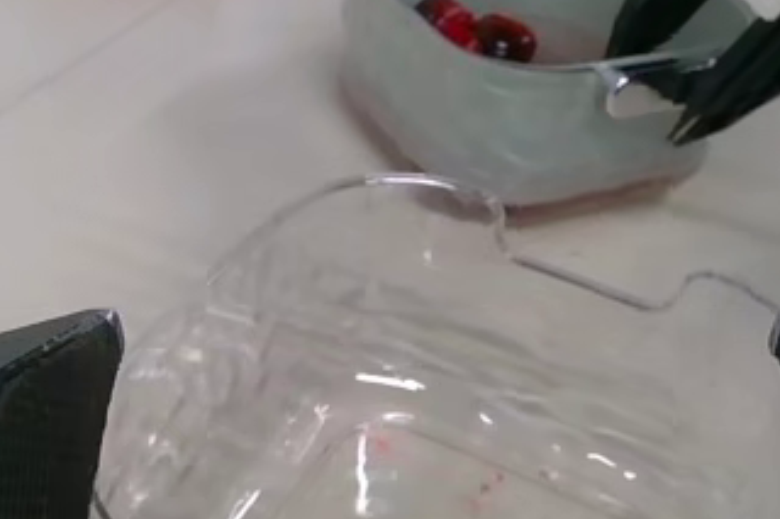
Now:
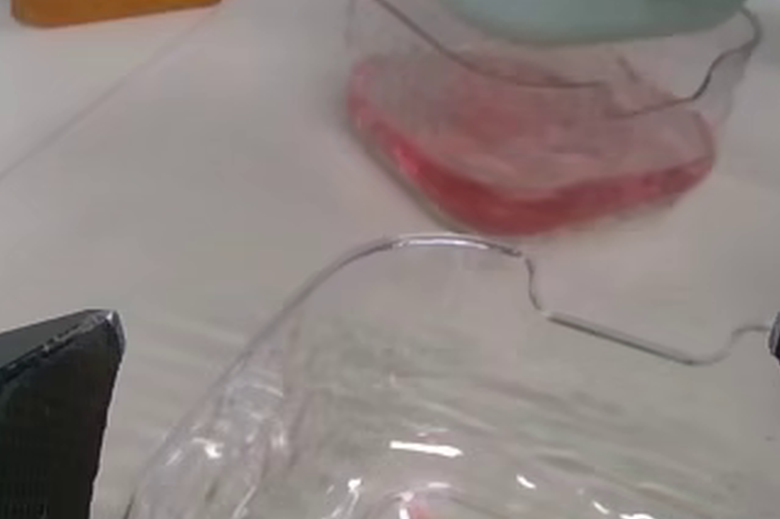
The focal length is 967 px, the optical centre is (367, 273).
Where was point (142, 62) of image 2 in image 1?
[143, 12]
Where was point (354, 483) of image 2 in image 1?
[320, 410]
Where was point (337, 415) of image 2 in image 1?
[308, 347]
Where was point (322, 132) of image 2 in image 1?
[315, 87]
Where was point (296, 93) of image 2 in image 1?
[291, 49]
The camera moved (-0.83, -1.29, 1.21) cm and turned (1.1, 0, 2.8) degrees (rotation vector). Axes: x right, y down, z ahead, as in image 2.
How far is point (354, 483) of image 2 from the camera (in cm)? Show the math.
In image 1: (320, 410)
Lens distortion: small
Corrected for the turn = (320, 410) rotated by (-1.1, 0, -2.8) degrees = (327, 431)
Shift in y = 431 − 483 = -52 px
Pixels from centre = 431 − 273 = 158 px
Depth = (focal length × move down − pixels from centre × move ahead) / shift = (967 × (-1.29) − 158 × 1.21) / (-52) = (-1247.43 − 191.18) / (-52) = -1438.61 / (-52) = 27.7 cm
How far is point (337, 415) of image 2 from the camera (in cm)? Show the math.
In image 1: (308, 347)
Lens distortion: small
Corrected for the turn = (308, 347) rotated by (-1.1, 0, -2.8) degrees = (312, 368)
Shift in y = 368 − 415 = -47 px
Pixels from centre = 368 − 273 = 95 px
Depth = (focal length × move down − pixels from centre × move ahead) / shift = (967 × (-1.29) − 95 × 1.21) / (-47) = (-1247.43 − 114.95) / (-47) = -1362.38 / (-47) = 29.0 cm
